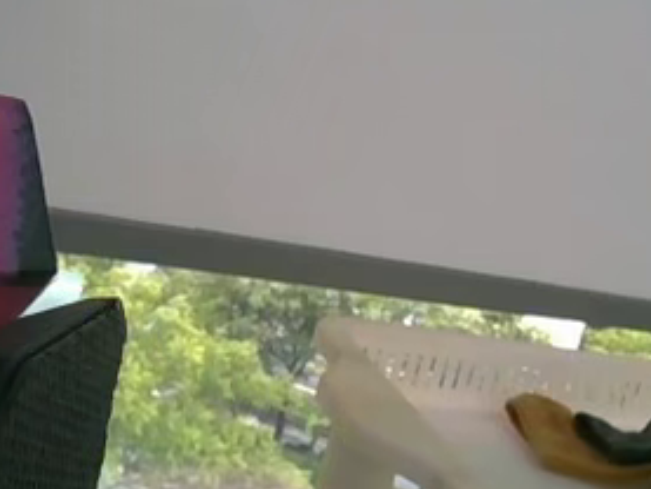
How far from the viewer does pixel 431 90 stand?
25.39 inches

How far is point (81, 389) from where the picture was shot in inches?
3.53

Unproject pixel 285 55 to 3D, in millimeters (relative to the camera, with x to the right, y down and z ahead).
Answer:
(-25, -124, 607)

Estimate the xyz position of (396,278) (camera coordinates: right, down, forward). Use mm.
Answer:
(51, 24, 656)

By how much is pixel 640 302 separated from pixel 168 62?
0.405m

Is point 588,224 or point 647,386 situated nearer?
point 647,386

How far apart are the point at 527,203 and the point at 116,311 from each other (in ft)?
2.005

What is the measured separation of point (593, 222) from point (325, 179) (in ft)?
0.718

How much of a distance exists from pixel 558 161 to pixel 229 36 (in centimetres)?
26.2

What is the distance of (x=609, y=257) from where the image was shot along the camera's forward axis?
71.3 centimetres

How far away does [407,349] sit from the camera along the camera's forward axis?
0.493 meters

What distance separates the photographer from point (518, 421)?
1.557 feet

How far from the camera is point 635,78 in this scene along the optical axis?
68.5cm

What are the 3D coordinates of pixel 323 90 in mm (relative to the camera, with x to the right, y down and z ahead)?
(0, -103, 620)

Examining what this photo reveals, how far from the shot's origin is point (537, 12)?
2.130ft

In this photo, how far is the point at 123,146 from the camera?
1.932ft

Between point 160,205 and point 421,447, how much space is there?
308mm

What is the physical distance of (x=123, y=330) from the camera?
0.341 feet

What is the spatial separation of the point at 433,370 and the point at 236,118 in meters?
0.219
